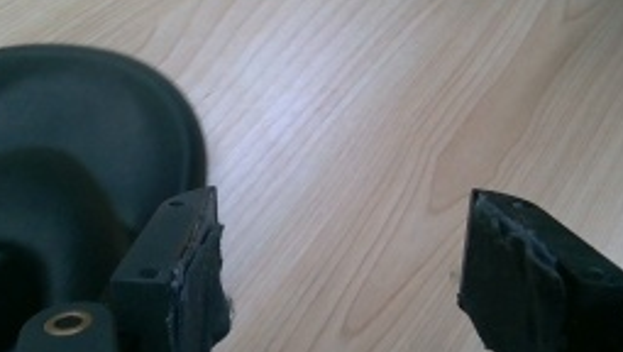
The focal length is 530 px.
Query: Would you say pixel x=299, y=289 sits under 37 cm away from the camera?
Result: Yes
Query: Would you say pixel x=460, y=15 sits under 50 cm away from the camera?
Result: Yes
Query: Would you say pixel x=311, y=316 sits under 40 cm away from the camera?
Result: Yes
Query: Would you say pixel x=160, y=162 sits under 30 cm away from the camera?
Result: Yes
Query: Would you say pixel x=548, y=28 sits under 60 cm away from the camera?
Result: Yes
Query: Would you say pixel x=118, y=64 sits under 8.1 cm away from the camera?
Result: No
